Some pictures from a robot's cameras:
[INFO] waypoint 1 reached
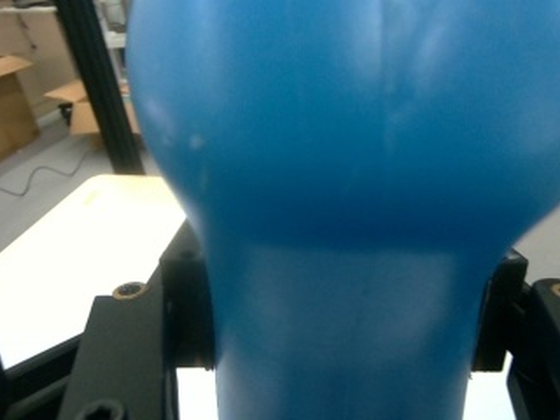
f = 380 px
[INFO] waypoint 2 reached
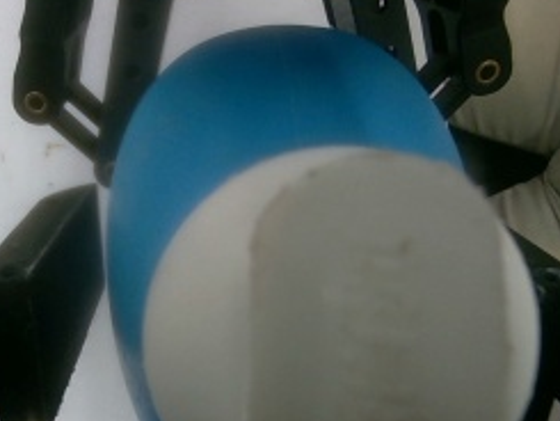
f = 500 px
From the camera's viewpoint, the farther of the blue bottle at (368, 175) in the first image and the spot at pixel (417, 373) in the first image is the spot at pixel (417, 373) in the first image.
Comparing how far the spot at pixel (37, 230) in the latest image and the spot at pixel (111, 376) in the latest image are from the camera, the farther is the spot at pixel (111, 376) in the latest image.
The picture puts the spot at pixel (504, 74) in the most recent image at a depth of 9.2cm.
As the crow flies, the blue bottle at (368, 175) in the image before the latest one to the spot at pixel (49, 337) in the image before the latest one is 40.7cm.
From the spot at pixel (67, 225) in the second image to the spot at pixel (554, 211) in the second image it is 45.2cm.
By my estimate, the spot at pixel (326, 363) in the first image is 6.7cm from the camera.
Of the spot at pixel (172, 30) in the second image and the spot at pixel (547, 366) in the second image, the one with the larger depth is the spot at pixel (172, 30) in the second image.
